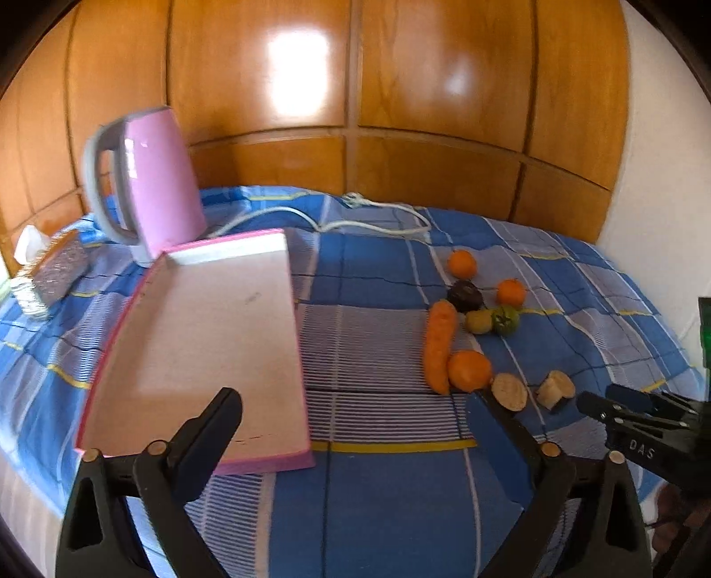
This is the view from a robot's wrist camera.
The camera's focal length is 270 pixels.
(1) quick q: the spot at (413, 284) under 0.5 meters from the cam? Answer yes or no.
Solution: Yes.
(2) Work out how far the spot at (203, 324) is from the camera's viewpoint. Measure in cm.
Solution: 23.9 centimeters.
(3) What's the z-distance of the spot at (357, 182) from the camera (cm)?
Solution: 49.6 centimeters.
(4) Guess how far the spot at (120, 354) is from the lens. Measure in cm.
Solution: 18.6 centimeters.
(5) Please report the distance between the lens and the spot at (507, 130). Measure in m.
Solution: 0.404 meters.
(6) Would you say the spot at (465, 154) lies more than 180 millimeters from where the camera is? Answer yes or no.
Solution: Yes.
